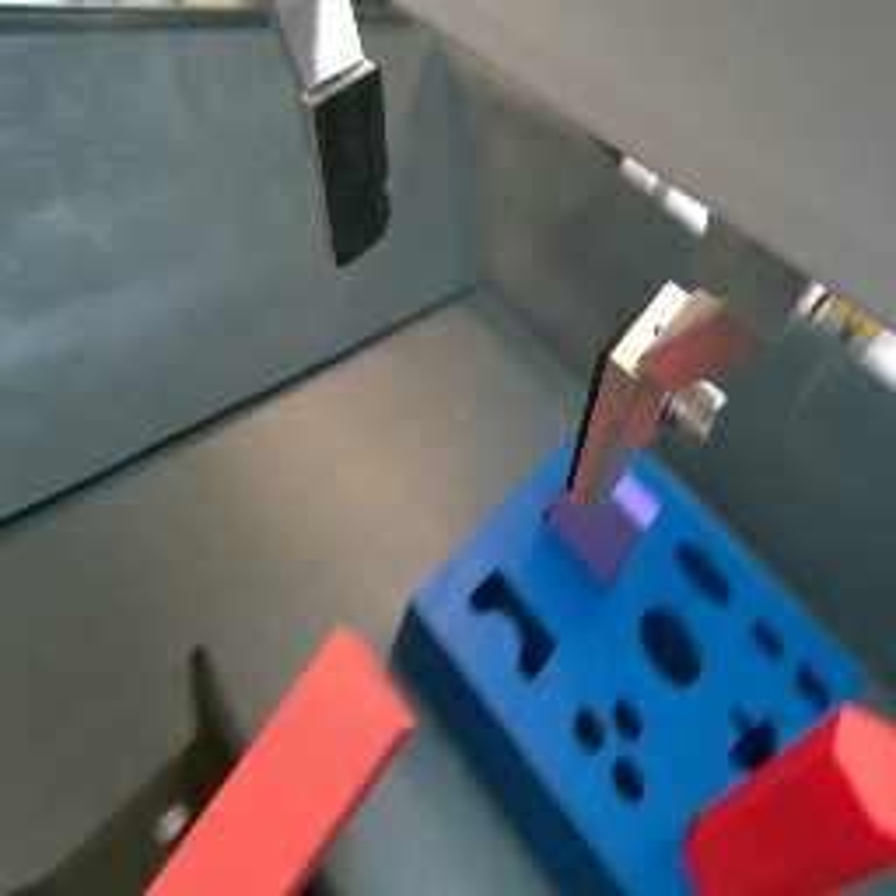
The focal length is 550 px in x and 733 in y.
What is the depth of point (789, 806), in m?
0.224
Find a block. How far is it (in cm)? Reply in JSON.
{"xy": [274, 820], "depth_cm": 20.2}
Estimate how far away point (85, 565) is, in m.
0.320
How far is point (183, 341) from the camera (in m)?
0.384
